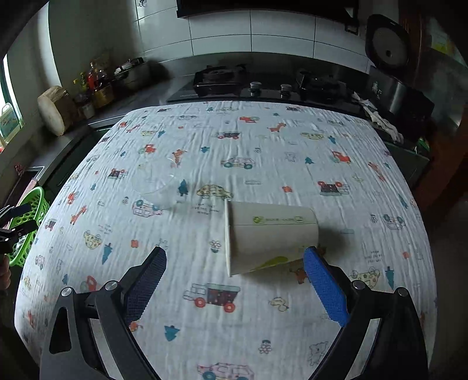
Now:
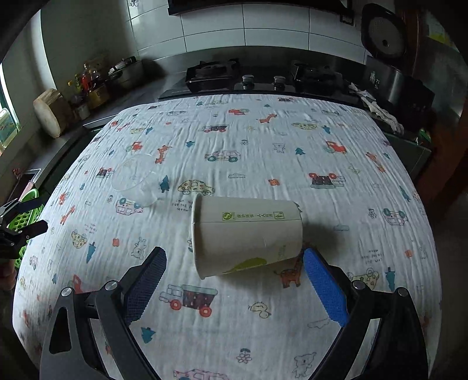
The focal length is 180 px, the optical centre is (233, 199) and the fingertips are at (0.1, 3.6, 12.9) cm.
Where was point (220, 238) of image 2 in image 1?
[252, 239]
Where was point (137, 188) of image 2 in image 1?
[154, 191]
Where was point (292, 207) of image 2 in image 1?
[309, 212]
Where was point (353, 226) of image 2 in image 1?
[357, 230]
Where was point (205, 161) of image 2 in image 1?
[221, 167]
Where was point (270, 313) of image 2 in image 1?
[287, 306]
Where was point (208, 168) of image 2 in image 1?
[225, 174]
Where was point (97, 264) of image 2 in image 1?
[114, 265]
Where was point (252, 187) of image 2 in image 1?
[267, 193]
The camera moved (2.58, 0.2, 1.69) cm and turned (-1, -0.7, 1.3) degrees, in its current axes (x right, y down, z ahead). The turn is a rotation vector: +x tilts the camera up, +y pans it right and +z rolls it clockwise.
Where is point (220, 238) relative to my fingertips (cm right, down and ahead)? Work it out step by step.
Same point in image 1: (252, 239)
Lens distortion: small
With the camera's turn undone = (252, 239) rotated by (1, 0.7, -1.3) degrees = (255, 235)
Parallax in x = 255 - 220 = 35 px
Pixels from centre = 255 - 233 = 22 px
Depth = (focal length · move right - pixels from centre · move ahead) / parallax = (180 · 2.58 - 22 · 1.69) / 35 = (464.4 - 37.18) / 35 = 427.22 / 35 = 12.2 cm
Right of the camera = (x - centre x) · depth / focal length = (220 - 233) · 12.2 / 180 = -0.9 cm
Down from the camera = (y - centre y) · depth / focal length = (238 - 199) · 12.2 / 180 = 2.6 cm
From the fingertips = (right, down, depth) - fingertips = (-0.9, 2.6, 12.2) - (0.1, 3.6, 12.9) = (-1.0, -1.0, -0.7) cm
Between the fingers? maybe
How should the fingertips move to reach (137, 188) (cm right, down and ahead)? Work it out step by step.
Same point in image 1: (154, 191)
Lens distortion: too large to triangulate
Estimated depth ≈ 21.0 cm
Right of the camera ≈ -12.5 cm
Down from the camera ≈ -1.4 cm
From the fingertips = (right, down, depth) - fingertips = (-12.5, -1.4, 21.0) - (0.1, 3.6, 12.9) = (-12.6, -5.0, 8.1) cm
Between the fingers? no
